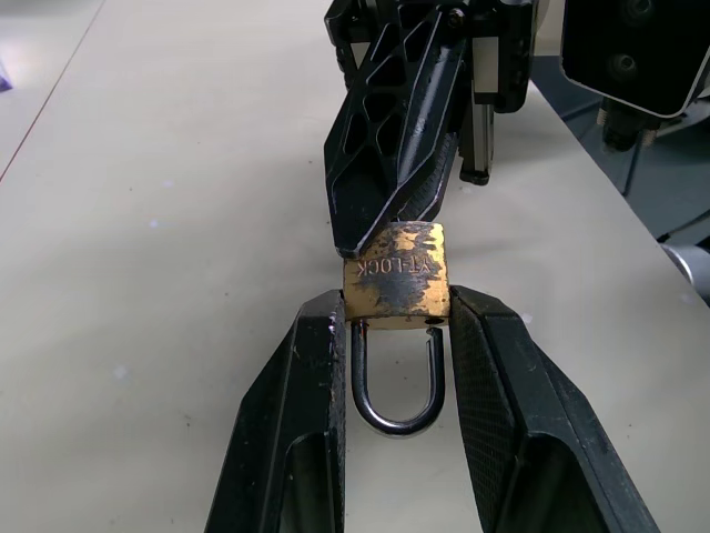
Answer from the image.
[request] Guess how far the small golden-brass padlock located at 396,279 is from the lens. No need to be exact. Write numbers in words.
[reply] four inches
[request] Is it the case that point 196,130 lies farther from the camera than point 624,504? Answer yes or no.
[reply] yes
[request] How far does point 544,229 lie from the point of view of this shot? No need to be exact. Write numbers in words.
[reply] nine inches
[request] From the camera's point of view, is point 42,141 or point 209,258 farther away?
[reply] point 42,141
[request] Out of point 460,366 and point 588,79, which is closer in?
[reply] point 460,366
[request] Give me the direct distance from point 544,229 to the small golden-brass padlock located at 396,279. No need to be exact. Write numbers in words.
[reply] seven inches
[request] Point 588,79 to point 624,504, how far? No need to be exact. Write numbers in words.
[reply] five inches
